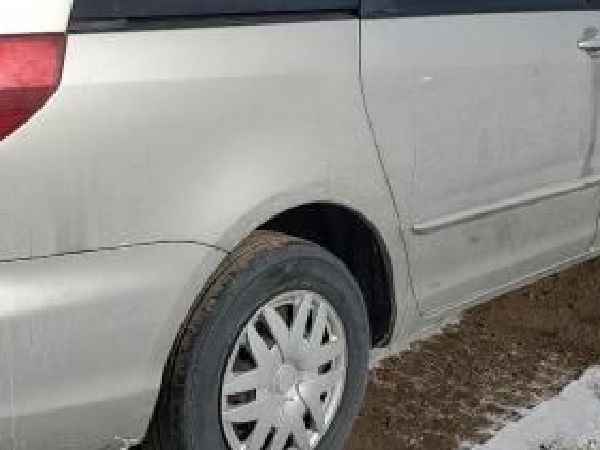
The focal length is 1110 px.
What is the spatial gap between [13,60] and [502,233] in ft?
5.73

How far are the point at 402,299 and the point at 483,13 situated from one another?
2.82ft

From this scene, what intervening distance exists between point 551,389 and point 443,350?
16.9 inches

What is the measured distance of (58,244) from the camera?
2.22 metres

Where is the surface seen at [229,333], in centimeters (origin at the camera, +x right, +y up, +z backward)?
(-16, -25, -256)

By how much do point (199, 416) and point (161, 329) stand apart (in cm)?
26

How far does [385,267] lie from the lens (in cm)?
303

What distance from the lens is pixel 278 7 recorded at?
2642 mm

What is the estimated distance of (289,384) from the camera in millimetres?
2782

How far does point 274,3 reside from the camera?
8.65ft

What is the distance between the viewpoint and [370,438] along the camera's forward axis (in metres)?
3.26

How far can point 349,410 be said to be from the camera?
298 cm

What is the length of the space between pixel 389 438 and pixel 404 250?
589mm

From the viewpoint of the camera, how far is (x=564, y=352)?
390 centimetres

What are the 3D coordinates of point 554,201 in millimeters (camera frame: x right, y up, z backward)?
(795, 76, -3551)

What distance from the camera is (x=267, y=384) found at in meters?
2.73

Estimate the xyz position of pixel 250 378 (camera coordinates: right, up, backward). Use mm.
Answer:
(-120, -369, -2680)

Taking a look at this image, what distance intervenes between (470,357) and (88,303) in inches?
74.4
